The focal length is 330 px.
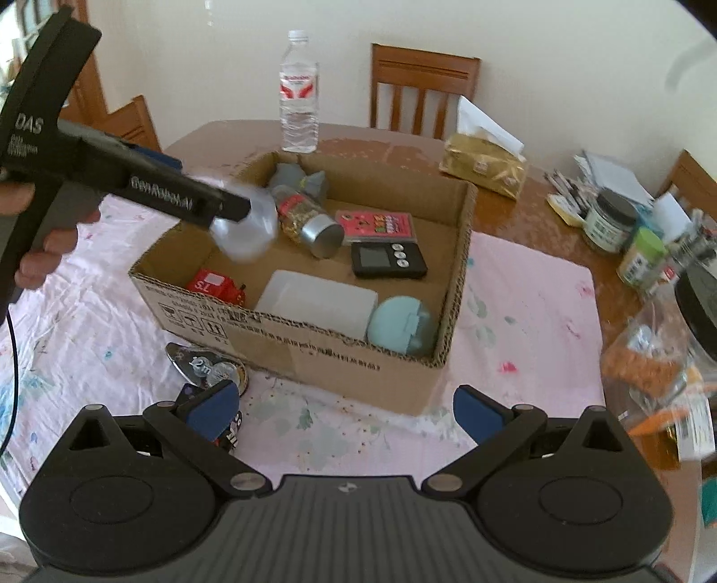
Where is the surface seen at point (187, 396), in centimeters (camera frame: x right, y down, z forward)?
(-11.7, 6.5, 21.9)

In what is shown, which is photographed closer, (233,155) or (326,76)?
(233,155)

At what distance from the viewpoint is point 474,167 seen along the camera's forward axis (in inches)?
17.66

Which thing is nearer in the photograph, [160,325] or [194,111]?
[160,325]

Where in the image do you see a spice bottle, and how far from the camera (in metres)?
(305, 220), 0.308 metres

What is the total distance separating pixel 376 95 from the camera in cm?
103.1

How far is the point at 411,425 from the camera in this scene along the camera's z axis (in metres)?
0.23

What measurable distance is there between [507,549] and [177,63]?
1857mm

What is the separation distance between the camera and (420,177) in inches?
13.75

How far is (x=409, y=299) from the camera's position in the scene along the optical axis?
26.4cm

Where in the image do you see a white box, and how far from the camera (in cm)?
(318, 301), 24.1 cm

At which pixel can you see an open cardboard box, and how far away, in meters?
(314, 354), 0.210 meters

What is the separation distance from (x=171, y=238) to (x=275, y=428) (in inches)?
7.41

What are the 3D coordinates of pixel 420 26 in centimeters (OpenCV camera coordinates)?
(25.6, -98.9, 84.3)

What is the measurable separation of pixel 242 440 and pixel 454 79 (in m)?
1.21

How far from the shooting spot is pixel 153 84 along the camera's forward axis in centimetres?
125.0

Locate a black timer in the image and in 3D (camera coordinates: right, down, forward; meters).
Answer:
[388, 260], at (0.038, -0.044, 0.311)

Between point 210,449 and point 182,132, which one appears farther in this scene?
point 182,132

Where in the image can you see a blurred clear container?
[244,224]

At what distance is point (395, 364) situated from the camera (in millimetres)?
188

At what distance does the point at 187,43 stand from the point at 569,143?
5.607 feet

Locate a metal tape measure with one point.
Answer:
(202, 366)

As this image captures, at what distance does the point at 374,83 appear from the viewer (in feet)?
3.29
